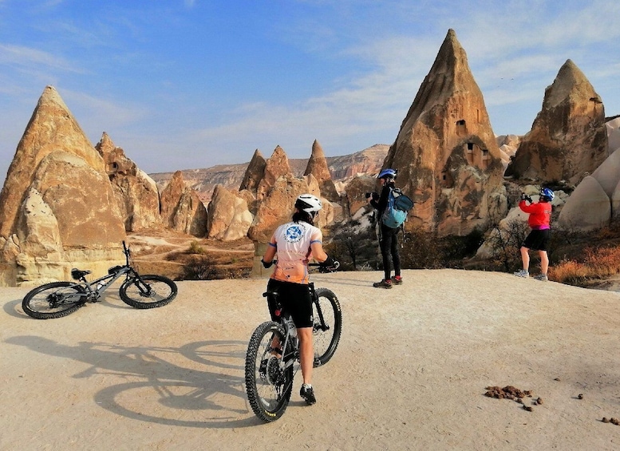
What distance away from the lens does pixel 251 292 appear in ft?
22.4

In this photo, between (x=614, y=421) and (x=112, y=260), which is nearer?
(x=614, y=421)

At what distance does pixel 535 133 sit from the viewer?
85.9ft

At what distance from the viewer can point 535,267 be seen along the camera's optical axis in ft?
43.4

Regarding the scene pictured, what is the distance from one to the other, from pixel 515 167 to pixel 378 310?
25.0 m

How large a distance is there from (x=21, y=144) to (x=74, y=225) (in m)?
2.49

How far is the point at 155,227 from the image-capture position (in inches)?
1297

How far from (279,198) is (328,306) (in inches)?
234

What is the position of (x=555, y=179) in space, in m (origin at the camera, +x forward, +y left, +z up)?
(24.97, -13.27, 2.50)

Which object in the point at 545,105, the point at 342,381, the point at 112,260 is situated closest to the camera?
the point at 342,381

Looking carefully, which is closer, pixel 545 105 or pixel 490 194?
pixel 490 194

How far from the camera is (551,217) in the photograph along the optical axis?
1931cm

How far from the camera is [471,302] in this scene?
6234mm

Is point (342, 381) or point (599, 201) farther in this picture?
point (599, 201)

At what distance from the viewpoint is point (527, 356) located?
443 centimetres

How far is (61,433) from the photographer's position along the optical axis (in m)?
3.21

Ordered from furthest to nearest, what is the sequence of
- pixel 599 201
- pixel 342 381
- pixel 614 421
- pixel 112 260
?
pixel 599 201, pixel 112 260, pixel 342 381, pixel 614 421

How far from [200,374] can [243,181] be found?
41119 millimetres

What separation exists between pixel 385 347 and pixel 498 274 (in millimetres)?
4218

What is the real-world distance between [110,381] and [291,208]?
6869 millimetres

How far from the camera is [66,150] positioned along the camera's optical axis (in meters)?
10.1

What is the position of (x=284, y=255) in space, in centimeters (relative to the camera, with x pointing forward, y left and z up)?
(350, 19, -22)

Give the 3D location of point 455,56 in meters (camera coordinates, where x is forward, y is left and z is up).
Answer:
(22.19, -6.97, 8.12)
